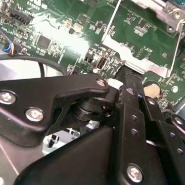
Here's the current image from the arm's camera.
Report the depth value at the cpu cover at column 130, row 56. 19.2 cm
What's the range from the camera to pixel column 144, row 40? 18.8 cm
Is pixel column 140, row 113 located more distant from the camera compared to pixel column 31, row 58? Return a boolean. False
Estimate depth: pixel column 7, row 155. 6.6 cm
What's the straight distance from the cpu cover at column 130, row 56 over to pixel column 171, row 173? 13.7 cm
